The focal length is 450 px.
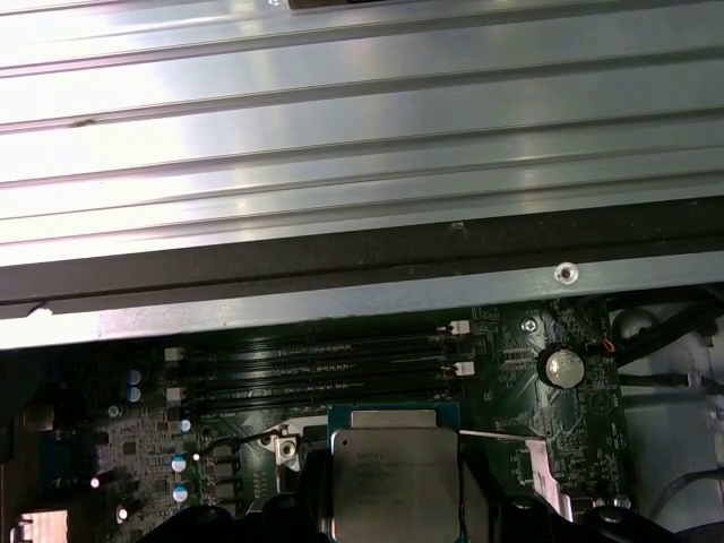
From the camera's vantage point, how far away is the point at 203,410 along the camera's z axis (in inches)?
9.44

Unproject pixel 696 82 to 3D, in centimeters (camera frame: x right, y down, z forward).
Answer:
(21.0, -12.3, 27.7)

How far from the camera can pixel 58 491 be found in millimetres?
230

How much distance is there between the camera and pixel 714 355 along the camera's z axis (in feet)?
0.810

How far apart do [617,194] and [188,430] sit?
0.930 feet

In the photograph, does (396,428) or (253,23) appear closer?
(396,428)

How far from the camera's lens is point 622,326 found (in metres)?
0.253

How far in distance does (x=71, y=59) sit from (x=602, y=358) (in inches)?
14.91

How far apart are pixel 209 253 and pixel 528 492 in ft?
0.703

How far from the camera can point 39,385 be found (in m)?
0.227

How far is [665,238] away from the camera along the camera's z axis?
0.312 ft

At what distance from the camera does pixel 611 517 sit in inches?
3.77

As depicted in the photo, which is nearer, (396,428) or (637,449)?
(396,428)

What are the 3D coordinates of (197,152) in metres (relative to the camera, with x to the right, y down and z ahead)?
(-0.104, -0.081, 0.286)

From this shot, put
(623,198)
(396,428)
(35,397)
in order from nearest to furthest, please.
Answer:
(396,428), (35,397), (623,198)

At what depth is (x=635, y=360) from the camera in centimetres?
25.1

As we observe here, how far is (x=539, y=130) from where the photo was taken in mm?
279

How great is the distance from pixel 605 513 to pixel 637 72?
284mm

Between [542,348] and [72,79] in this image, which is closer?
[542,348]

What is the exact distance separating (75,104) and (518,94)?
0.289 m

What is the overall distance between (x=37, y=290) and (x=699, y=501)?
0.312 m

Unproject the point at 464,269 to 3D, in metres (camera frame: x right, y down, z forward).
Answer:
(0.022, -0.002, 0.096)

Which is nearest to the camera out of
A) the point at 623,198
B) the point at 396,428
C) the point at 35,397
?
the point at 396,428
